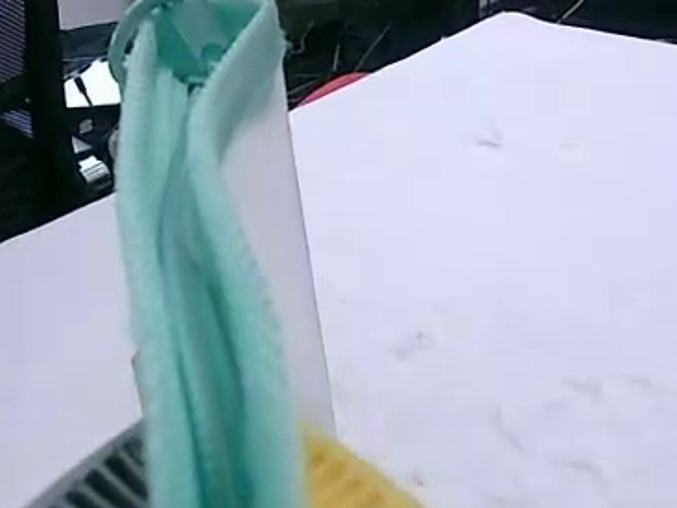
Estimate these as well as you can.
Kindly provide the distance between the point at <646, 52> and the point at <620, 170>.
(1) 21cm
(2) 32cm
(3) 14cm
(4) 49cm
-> 1
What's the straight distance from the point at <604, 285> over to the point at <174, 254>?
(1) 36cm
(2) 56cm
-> 1
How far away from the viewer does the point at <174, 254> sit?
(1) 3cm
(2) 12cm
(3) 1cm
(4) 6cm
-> 2
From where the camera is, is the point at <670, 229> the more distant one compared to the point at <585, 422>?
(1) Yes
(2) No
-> 1
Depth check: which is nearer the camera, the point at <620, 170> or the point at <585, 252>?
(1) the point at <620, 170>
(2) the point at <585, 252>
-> 2
